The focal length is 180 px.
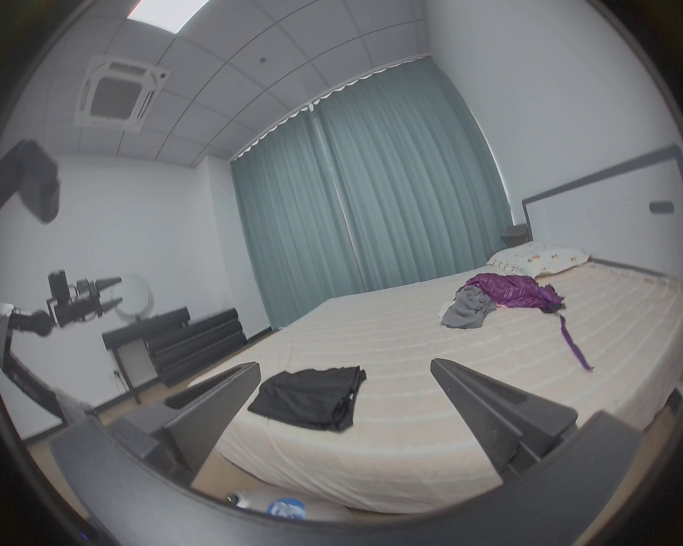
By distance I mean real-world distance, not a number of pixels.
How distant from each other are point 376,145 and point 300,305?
2.185m

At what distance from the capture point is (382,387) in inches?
16.83

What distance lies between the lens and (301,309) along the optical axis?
247.4cm

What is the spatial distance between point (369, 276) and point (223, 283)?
1977mm

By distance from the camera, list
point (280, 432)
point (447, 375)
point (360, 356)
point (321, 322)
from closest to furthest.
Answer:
point (447, 375)
point (280, 432)
point (360, 356)
point (321, 322)

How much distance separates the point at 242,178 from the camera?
2.510m

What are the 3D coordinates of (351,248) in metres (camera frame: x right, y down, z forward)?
(0.116, -0.277, 2.041)

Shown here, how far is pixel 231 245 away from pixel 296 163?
1.453m

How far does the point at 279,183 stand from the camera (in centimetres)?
226.2

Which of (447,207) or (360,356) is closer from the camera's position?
(360,356)

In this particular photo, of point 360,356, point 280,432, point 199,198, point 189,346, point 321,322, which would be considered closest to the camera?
point 280,432

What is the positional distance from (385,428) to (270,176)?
281.9cm

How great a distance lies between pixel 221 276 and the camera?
2.305 meters

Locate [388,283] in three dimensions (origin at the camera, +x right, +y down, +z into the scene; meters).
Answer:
(0.516, 0.105, 1.953)

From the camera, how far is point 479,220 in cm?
150.3

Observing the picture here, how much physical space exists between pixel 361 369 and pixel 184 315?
7.129 ft

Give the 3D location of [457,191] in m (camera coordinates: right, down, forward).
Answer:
(1.139, -0.802, 1.525)

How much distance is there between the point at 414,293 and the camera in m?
1.219

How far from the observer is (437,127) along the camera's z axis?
4.739 ft

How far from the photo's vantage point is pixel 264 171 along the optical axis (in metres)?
2.328

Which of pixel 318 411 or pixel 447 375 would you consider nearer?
pixel 447 375

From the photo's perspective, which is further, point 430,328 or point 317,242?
point 317,242

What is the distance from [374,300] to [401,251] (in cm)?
75.6
